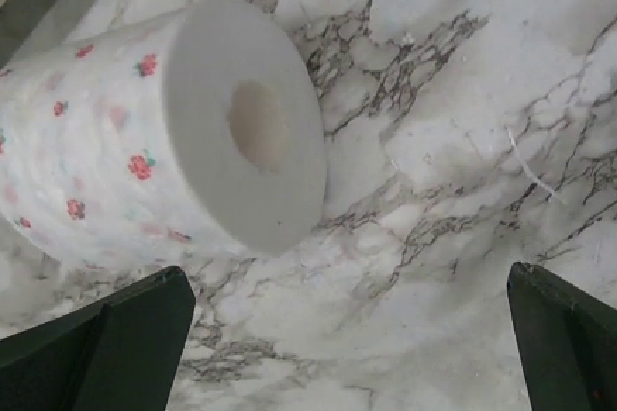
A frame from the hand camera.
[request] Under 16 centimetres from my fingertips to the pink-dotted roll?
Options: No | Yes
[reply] Yes
